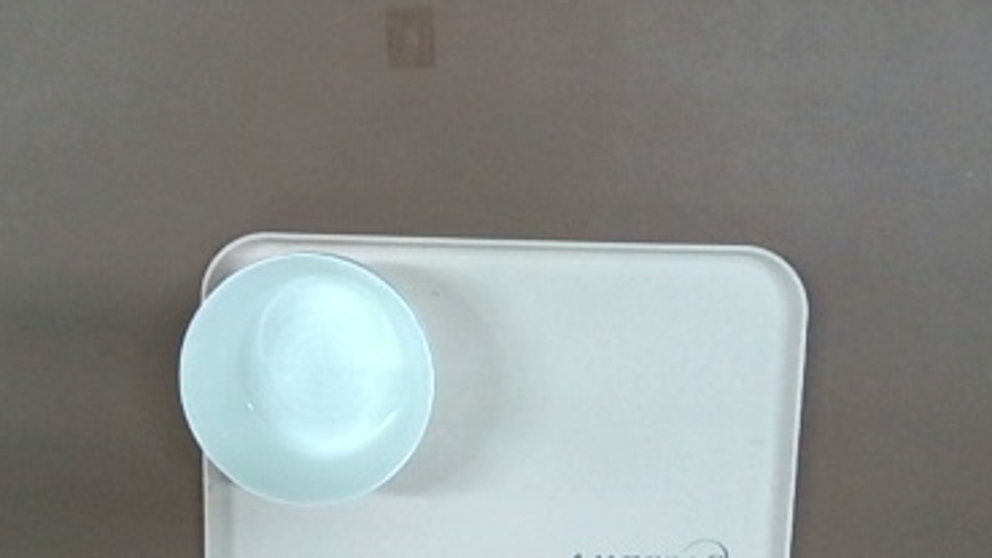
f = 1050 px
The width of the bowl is 11.9 centimetres.
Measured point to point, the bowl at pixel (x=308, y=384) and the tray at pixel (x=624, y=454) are 16.7 centimetres apart.
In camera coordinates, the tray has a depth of 54.5 centimetres.
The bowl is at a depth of 53.0 centimetres.
